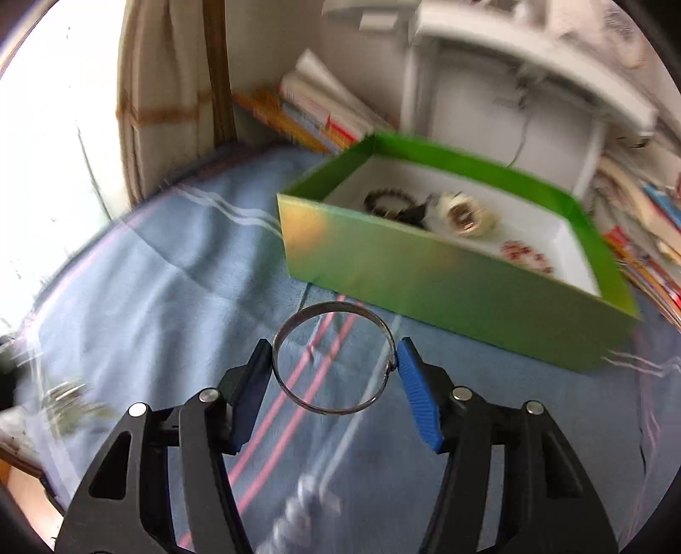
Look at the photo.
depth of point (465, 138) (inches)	16
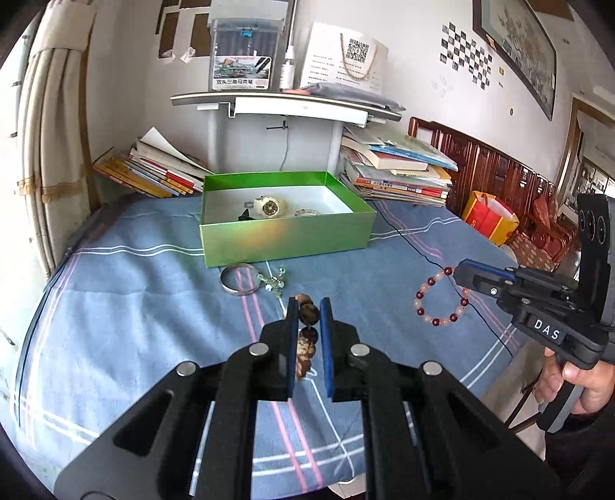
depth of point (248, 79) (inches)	16
